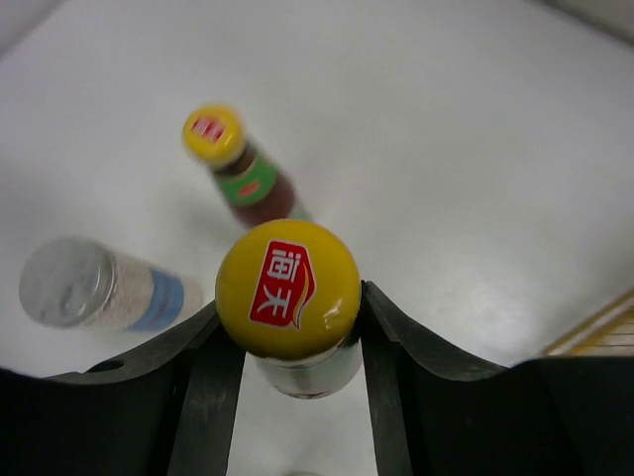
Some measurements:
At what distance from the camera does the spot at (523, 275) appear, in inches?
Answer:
13.3
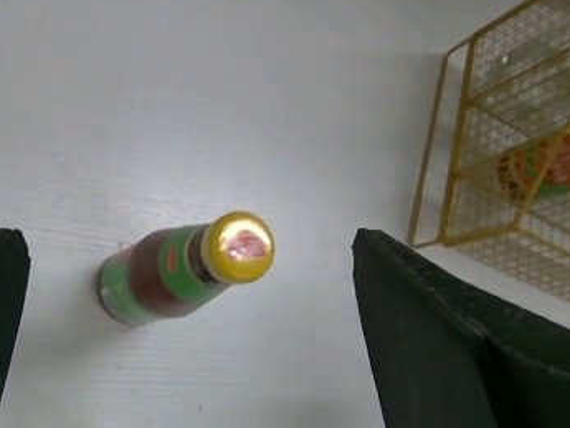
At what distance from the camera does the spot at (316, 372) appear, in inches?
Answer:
20.2
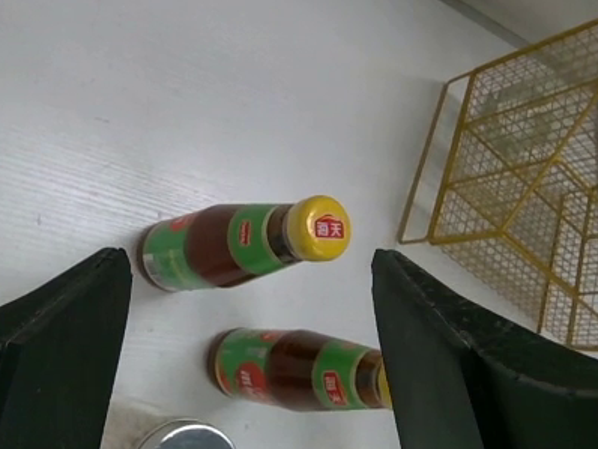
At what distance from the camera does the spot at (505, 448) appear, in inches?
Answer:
2.7
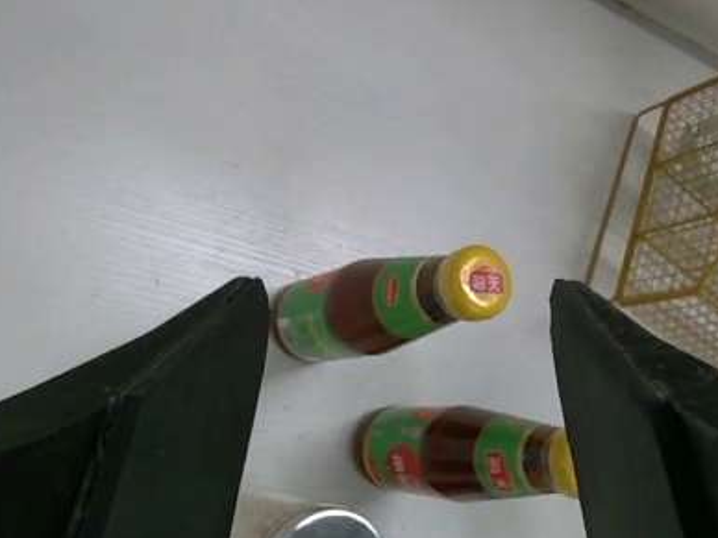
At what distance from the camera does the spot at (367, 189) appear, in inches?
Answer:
20.2
